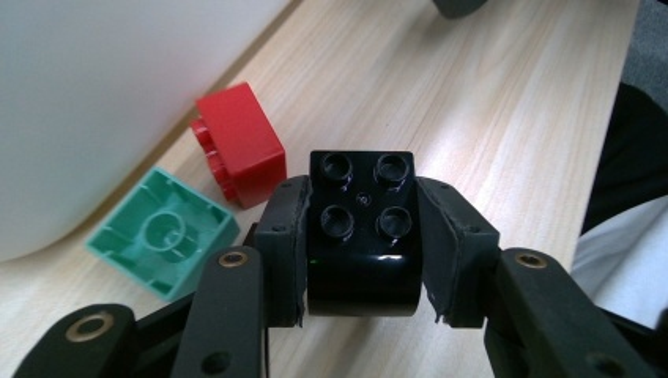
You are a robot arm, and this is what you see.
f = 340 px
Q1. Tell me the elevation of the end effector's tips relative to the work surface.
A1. 22 mm

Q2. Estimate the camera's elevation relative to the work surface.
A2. 128 mm

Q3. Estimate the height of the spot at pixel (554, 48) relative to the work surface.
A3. 0 mm

